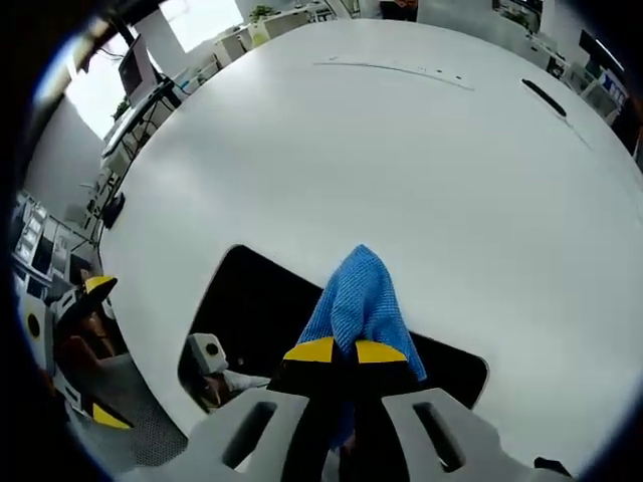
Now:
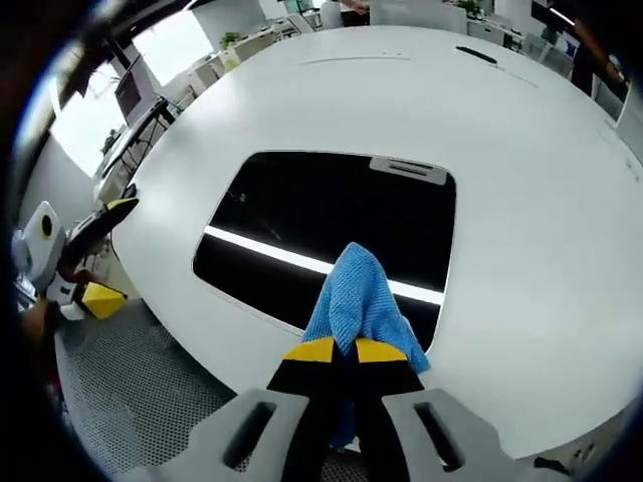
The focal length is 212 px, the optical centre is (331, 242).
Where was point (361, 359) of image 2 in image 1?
on the gripper
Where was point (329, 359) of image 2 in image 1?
on the gripper
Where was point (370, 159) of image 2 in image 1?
hidden
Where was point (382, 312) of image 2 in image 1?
moved
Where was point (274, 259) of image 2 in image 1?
hidden
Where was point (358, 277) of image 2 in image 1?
moved
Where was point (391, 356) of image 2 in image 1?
on the gripper
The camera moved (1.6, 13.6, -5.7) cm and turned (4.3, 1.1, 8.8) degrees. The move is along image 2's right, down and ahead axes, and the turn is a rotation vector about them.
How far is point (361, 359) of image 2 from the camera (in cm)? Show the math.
Same point in image 1: it moves with the camera, so can't triangulate
Depth by eye ≈ 8.0 cm
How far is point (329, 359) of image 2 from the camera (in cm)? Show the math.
Same point in image 1: it moves with the camera, so can't triangulate
Depth by eye ≈ 8.1 cm
